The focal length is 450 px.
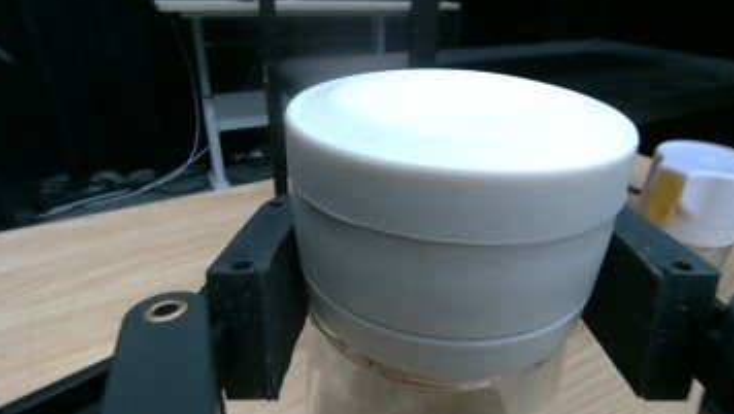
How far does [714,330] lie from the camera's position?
64 millimetres

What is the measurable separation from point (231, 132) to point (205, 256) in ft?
5.295

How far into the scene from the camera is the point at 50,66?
1576mm

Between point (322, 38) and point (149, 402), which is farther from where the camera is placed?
point (322, 38)

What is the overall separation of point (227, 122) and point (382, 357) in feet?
5.296

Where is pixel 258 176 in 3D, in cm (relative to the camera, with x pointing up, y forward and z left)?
(12.0, 175.3, 41.4)

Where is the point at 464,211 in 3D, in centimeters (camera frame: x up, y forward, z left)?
(0.0, 5.4, -1.2)

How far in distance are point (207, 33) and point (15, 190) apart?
0.746 metres

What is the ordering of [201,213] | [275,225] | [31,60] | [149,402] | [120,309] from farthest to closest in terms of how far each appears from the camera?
[31,60] → [201,213] → [120,309] → [275,225] → [149,402]

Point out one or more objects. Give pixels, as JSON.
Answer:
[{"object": "white-lidded glass jar", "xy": [458, 229]}]

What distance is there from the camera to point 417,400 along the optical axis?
7.0 centimetres

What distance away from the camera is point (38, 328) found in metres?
0.262

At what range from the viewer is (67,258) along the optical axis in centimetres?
32.2

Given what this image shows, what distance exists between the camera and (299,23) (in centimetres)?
164.7

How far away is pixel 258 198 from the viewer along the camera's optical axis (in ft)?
1.312

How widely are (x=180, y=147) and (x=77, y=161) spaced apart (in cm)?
36.0

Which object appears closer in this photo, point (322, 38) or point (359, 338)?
point (359, 338)

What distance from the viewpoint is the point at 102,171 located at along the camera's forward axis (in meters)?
1.786
